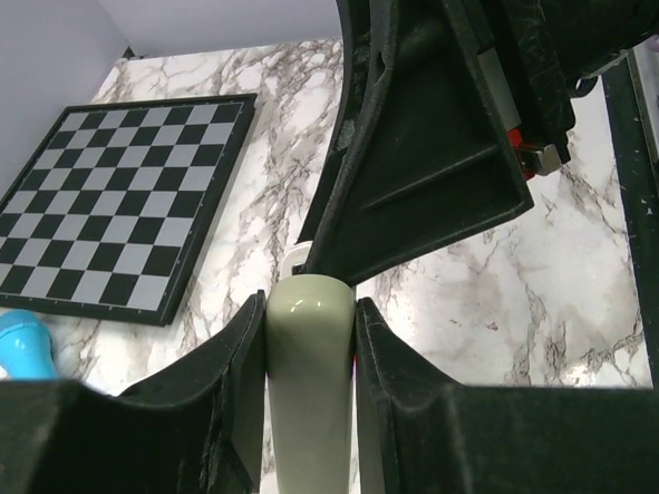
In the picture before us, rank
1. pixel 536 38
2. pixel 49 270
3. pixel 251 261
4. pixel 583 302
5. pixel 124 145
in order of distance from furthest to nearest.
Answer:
pixel 124 145 > pixel 49 270 > pixel 251 261 > pixel 583 302 > pixel 536 38

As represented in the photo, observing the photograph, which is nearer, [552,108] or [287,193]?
[552,108]

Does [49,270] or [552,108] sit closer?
[552,108]

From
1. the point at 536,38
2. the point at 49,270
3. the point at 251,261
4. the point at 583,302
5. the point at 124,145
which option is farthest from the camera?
the point at 124,145

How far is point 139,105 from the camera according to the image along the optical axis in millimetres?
609

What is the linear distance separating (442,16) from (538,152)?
5.4 centimetres

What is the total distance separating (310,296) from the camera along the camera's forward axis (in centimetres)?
12.7

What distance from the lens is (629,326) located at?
32.8cm

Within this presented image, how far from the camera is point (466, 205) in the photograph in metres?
0.153

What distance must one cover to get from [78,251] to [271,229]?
0.718ft

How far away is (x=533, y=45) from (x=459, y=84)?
23 mm

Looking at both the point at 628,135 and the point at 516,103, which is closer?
the point at 516,103

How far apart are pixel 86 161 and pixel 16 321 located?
9.38 inches

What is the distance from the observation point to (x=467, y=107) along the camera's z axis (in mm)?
139

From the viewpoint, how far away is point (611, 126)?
431 mm

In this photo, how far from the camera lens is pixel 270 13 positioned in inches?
25.96

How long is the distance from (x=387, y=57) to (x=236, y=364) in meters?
0.094

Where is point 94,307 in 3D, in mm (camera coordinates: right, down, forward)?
(-235, 60, 435)

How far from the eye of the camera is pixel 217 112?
55.7 cm

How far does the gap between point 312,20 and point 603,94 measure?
1.350 ft

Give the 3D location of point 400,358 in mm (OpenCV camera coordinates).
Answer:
(15, 23, 91)

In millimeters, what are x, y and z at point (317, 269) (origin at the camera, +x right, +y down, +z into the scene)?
(-4, 8, 153)

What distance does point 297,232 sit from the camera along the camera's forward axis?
45.1 cm
